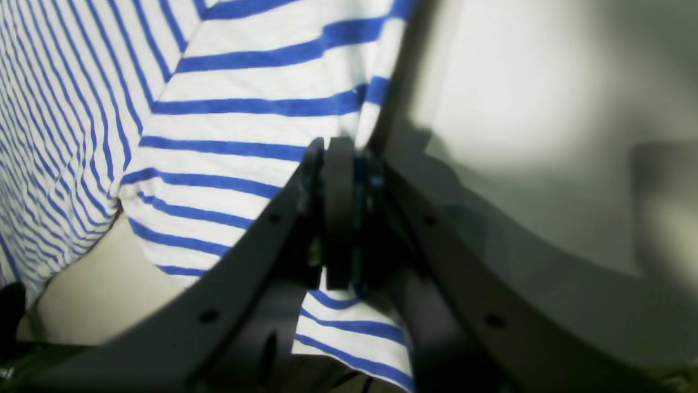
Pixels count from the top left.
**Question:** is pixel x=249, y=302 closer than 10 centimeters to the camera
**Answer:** Yes

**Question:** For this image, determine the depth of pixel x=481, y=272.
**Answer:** 6.8 centimeters

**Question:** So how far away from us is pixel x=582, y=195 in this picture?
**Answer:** 9.8 centimeters

